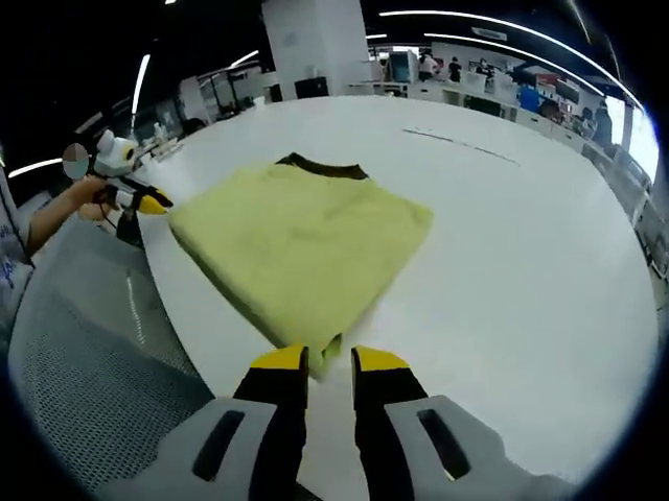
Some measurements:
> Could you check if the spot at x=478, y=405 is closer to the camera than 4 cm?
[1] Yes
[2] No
[2] No
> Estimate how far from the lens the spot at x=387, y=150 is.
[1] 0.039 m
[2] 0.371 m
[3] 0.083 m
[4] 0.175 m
[2] 0.371 m
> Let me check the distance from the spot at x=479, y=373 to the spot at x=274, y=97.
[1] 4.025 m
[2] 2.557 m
[1] 4.025 m
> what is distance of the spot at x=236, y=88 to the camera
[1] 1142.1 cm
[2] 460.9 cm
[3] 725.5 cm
[2] 460.9 cm
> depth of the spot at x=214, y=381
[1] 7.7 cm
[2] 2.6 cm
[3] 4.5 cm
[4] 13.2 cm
[4] 13.2 cm
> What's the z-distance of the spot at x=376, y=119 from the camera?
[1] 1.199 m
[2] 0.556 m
[2] 0.556 m
